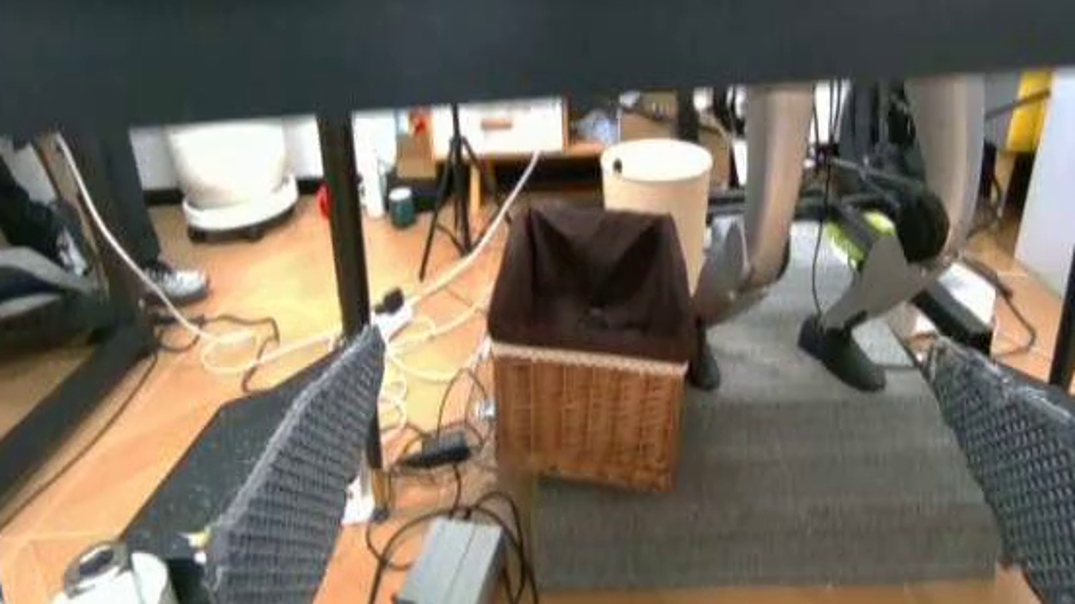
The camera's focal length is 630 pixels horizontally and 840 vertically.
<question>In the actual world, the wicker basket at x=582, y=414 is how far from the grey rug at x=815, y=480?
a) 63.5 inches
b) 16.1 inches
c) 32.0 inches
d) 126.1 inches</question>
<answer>b)</answer>
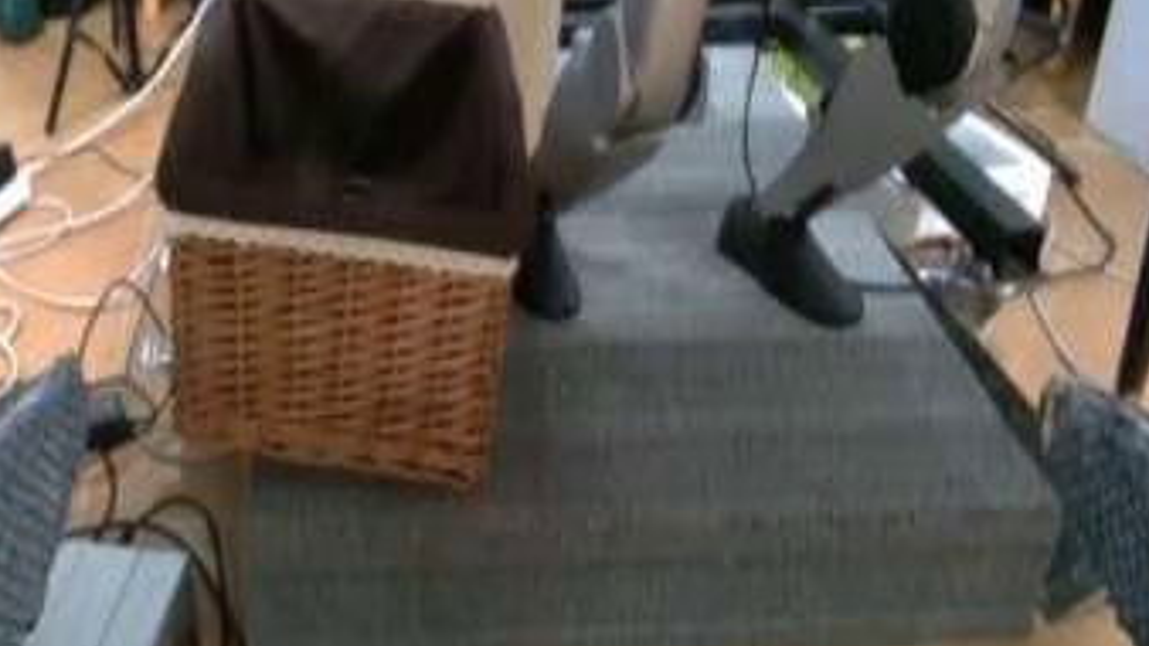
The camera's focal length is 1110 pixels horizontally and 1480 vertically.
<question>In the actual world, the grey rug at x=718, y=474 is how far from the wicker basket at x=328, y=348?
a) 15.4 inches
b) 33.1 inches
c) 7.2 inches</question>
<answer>a)</answer>
